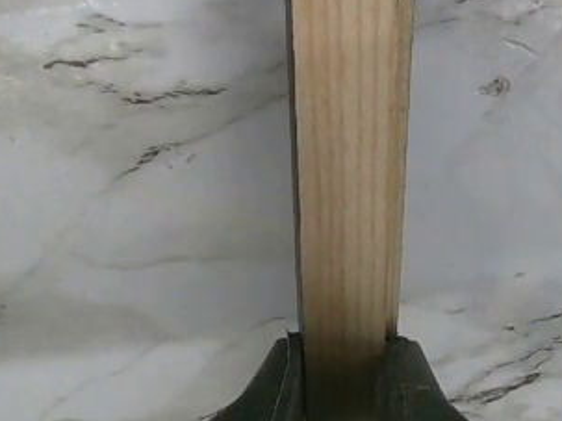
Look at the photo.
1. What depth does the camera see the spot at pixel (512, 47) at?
13.2 cm.
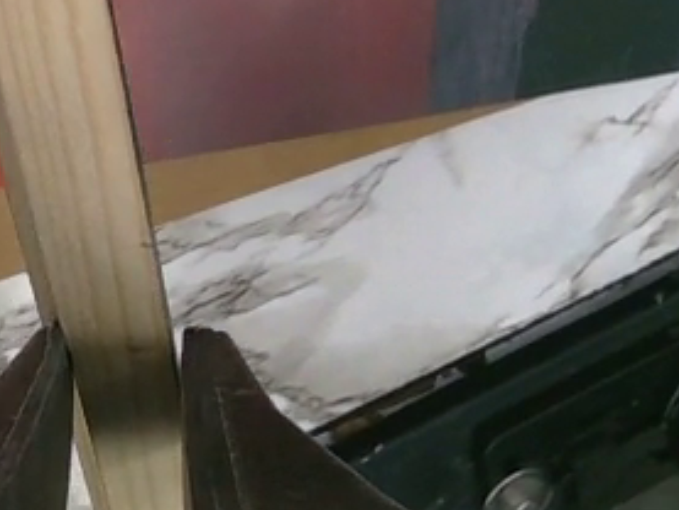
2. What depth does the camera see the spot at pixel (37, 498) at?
10.6 cm.
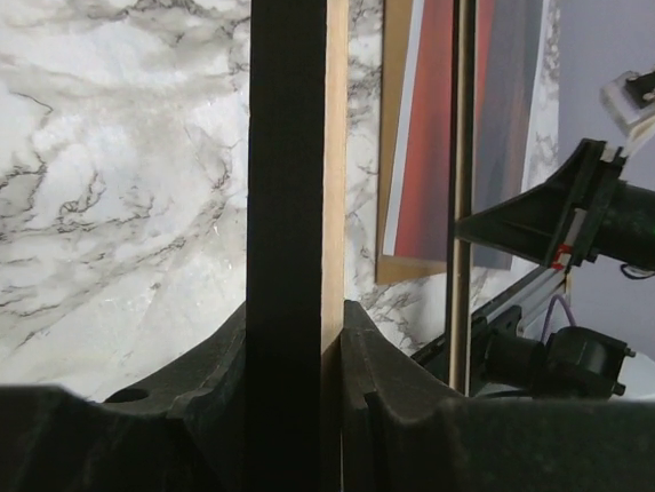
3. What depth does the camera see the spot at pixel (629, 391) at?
44.5 cm.
